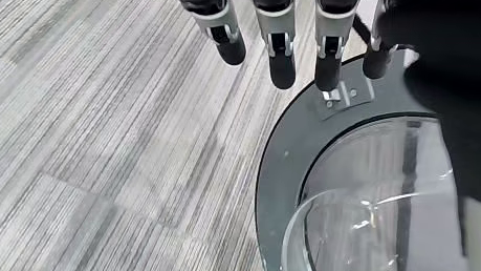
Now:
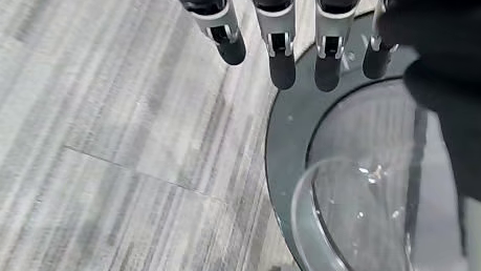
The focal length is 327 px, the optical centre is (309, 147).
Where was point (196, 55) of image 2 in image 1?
[193, 93]
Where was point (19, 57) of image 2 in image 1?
[11, 78]
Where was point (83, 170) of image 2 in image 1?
[57, 198]
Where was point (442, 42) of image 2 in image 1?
on the gripper
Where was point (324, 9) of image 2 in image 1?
on the gripper
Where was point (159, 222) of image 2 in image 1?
[132, 261]
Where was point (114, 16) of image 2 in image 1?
[115, 49]
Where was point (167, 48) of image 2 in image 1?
[163, 84]
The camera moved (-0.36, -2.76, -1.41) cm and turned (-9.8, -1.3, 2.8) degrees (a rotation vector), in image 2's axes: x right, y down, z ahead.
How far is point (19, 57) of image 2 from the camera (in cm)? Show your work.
In image 1: (11, 78)
Lens distortion: small
Corrected for the turn = (11, 78) rotated by (9.8, 1.3, -2.8) degrees = (6, 34)
Shift in y = 34 - 57 = -23 px
Pixels from centre = 34 - 147 = -113 px
Depth = (focal length * move down - pixels from centre * move ahead) / shift = (327 * (-2.76) - (-113) * (-1.41)) / (-23) = (-902.52 - 159.33) / (-23) = -1061.85 / (-23) = 46.2 cm
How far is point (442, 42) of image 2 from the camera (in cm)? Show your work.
In image 1: it moves with the camera, so can't triangulate
Depth ≈ 6.0 cm
